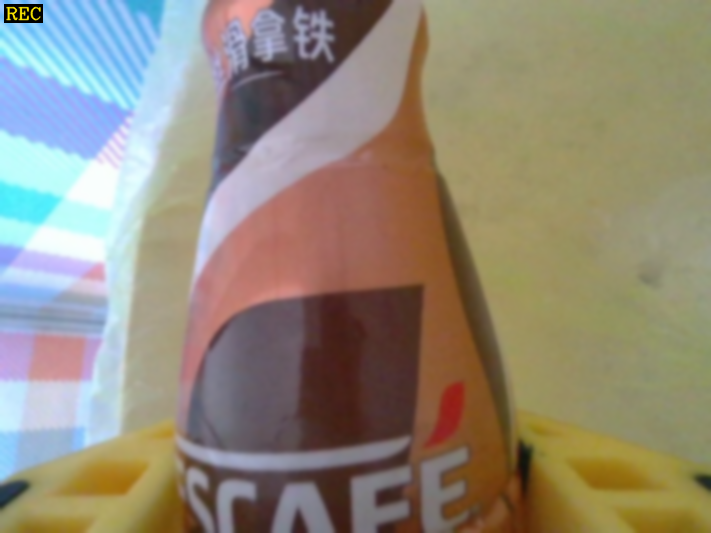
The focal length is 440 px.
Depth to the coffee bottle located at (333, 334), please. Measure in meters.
About 0.058 meters from the camera.

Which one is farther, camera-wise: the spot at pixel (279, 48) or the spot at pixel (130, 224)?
I think the spot at pixel (130, 224).

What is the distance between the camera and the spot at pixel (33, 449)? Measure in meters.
The depth is 0.776 meters.

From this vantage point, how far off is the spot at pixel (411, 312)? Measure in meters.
About 0.061 meters.

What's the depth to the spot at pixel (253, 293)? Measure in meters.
Depth: 0.061 meters.

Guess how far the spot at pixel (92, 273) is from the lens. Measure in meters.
Around 0.648 meters.

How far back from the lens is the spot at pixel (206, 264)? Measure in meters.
Approximately 0.067 meters.

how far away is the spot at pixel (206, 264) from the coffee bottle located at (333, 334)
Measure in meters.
Estimated: 0.024 meters.

